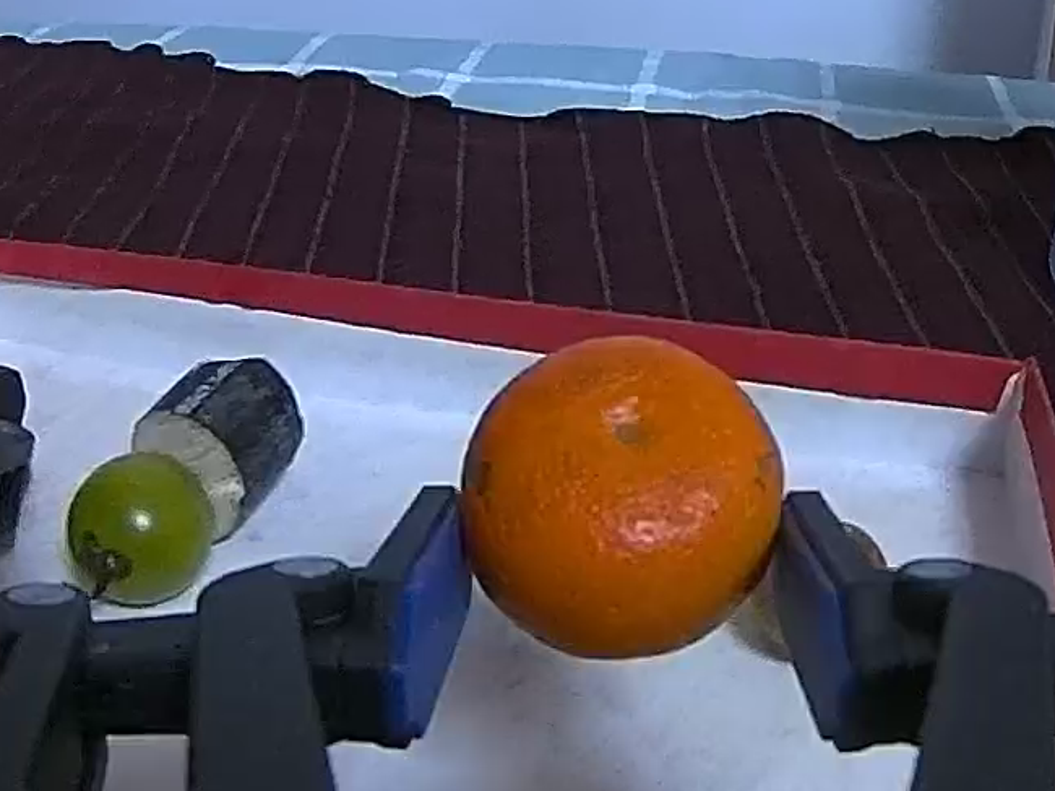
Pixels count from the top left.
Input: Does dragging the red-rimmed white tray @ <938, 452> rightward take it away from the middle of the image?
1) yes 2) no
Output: 1) yes
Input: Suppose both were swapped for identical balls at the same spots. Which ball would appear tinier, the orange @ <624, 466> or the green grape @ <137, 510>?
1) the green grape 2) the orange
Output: 1) the green grape
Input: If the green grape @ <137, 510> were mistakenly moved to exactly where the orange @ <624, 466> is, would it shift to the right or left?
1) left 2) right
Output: 2) right
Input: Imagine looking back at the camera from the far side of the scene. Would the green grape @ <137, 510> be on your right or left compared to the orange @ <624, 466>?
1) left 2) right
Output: 2) right
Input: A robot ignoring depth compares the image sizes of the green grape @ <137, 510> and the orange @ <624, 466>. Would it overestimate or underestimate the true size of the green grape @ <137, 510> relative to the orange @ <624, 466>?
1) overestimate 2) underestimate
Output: 2) underestimate
